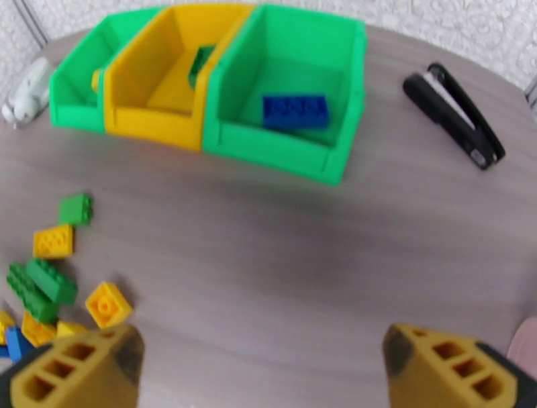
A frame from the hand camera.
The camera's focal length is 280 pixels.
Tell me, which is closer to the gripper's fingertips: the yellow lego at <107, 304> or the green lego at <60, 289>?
the yellow lego

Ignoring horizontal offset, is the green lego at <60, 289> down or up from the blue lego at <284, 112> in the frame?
down

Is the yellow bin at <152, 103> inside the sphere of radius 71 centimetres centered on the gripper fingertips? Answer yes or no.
yes

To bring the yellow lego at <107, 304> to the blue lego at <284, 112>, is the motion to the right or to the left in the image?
right

